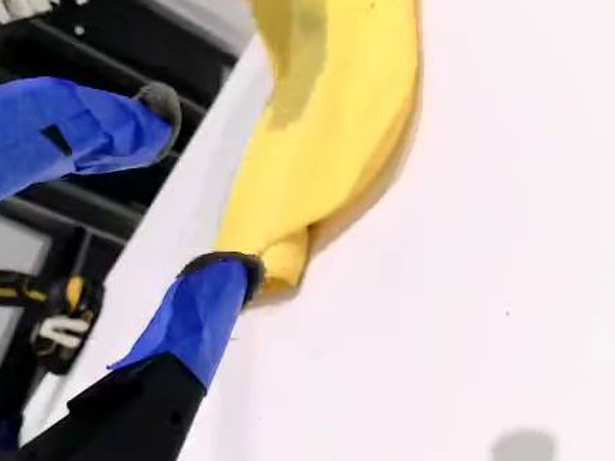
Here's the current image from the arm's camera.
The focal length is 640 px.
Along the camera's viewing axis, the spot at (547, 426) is 16 centimeters out.
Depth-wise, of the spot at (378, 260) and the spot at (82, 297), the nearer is the spot at (378, 260).
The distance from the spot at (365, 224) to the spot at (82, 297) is 60 centimeters.
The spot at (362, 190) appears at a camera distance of 30 centimeters.
